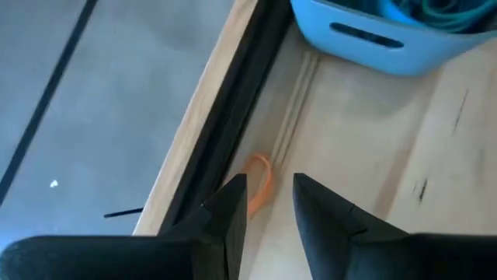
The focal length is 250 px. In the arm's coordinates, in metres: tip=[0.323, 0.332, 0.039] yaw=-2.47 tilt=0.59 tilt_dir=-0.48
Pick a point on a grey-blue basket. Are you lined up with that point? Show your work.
Grey-blue basket: pixel (388, 39)
Spot straight below the gripper: (286, 186)
Error right in the image ≈ 0.054 m
Error up in the image ≈ 0.065 m
Image right, in the arm's axes = (cos(yaw), sin(yaw)) = (cos(-2.47), sin(-2.47)) = (-0.783, -0.622)
Image up, in the arm's axes = (-sin(yaw), cos(yaw)) = (0.622, -0.783)
Move = error right · image right + error up · image up = 0.054 · (-0.783, -0.622) + 0.065 · (0.622, -0.783) = (-0.002, -0.084) m
New position = tip + move = (0.323, 0.332) + (-0.002, -0.084) = (0.321, 0.248) m
Length of the move = √((-0.002)² + (-0.084)²) = 0.084 m
Lined up (within 0.02 m)? 0.084 ≥ 0.02, so no
